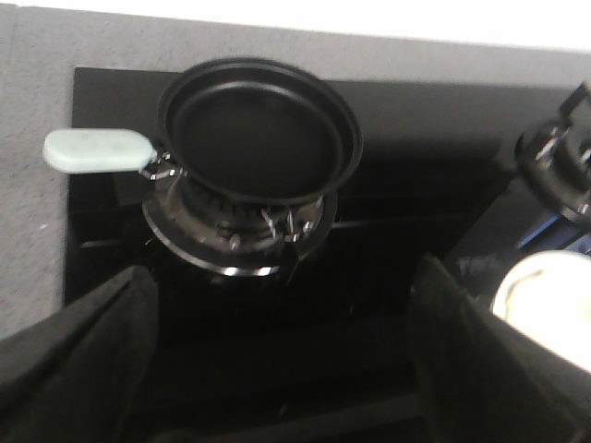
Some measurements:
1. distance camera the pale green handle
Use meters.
0.288 m.
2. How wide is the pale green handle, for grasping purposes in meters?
0.031 m.
